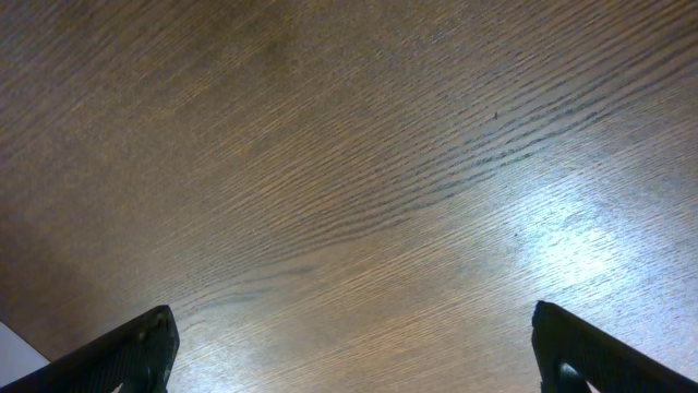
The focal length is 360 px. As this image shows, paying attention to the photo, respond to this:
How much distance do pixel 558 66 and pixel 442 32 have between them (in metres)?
0.07

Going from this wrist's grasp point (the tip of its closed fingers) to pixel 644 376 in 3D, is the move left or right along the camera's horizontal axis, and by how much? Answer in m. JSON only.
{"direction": "right", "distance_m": 0.051}

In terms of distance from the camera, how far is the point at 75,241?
25.5cm

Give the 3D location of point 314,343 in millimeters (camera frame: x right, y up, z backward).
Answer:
(-24, -115, -275)

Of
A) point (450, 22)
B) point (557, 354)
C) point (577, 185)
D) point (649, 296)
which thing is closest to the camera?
point (557, 354)

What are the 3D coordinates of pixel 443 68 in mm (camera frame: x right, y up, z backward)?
(54, 70, -194)

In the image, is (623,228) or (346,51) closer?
(346,51)

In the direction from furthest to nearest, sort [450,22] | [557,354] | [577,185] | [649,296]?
[649,296], [577,185], [450,22], [557,354]

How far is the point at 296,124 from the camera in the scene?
0.693ft

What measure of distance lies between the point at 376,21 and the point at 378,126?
0.183ft

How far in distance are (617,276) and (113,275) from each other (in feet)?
1.18

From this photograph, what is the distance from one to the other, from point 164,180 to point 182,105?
0.05m

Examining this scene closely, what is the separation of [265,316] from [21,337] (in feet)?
0.71

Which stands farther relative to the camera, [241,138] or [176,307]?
[176,307]

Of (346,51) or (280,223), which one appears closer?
(346,51)

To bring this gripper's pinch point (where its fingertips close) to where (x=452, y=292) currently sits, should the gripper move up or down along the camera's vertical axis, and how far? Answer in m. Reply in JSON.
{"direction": "down", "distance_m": 0.033}

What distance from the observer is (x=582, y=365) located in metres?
0.07

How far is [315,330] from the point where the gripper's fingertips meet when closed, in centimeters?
18.9

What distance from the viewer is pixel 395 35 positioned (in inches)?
7.45

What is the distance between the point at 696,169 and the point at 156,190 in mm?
332

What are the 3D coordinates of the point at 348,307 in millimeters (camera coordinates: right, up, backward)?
(2, -82, -259)

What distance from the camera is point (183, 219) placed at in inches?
9.51

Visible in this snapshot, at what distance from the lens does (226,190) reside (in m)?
0.23

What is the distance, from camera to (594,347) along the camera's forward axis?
71mm

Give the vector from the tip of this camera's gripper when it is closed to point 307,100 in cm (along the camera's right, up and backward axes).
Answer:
(-2.2, 9.0, -11.1)

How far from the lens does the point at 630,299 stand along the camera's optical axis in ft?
0.79

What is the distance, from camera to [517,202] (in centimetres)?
22.0
